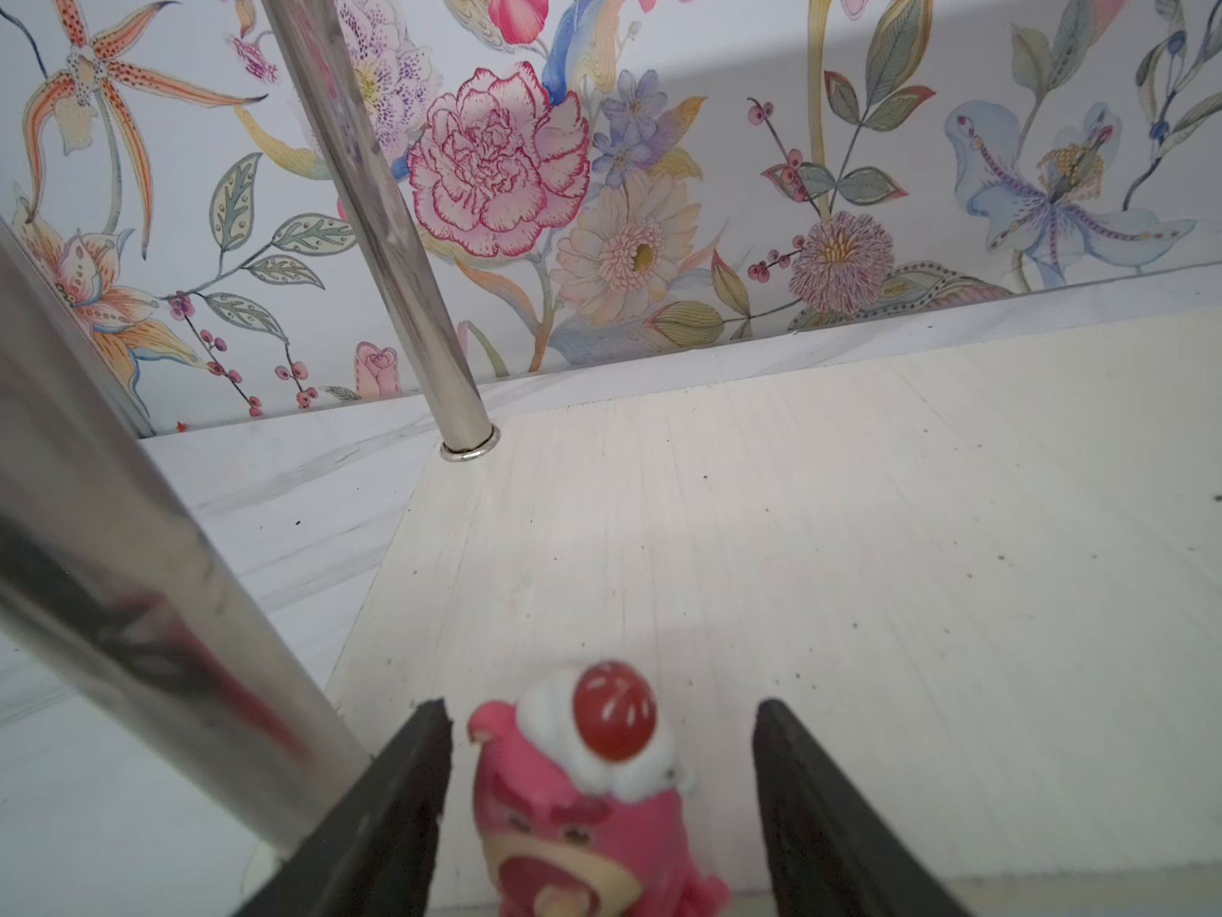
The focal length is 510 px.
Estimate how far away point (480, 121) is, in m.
0.412
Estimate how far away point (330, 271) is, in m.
0.471
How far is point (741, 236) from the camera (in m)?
0.452
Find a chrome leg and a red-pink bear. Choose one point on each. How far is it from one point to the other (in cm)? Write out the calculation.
Chrome leg: at (81, 555), depth ≈ 7.6 cm
Red-pink bear: at (580, 827), depth ≈ 8.0 cm
Difference in the image plane ≈ 8.4 cm
Depth difference = 8.0 - 7.6 = 0.4 cm
Total distance = √(difference in the image plane² + depth difference²) = √(8.4² + 0.4²) = 8.4 cm
